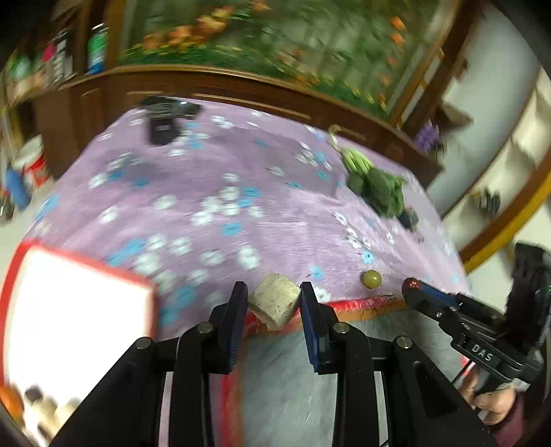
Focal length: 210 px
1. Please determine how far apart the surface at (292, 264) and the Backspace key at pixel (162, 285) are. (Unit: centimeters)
not in frame
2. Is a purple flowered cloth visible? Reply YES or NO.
YES
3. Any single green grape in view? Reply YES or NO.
YES
